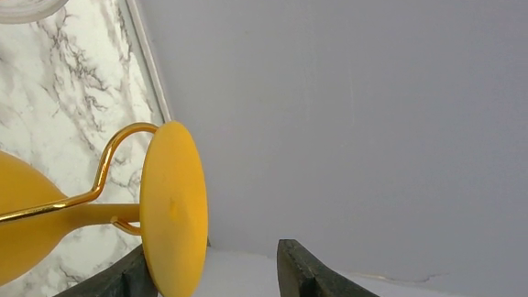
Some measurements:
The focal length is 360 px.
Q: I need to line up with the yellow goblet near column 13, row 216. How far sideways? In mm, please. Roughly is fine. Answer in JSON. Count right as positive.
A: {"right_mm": -69}
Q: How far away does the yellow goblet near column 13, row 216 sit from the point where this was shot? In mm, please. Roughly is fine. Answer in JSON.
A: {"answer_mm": 122}
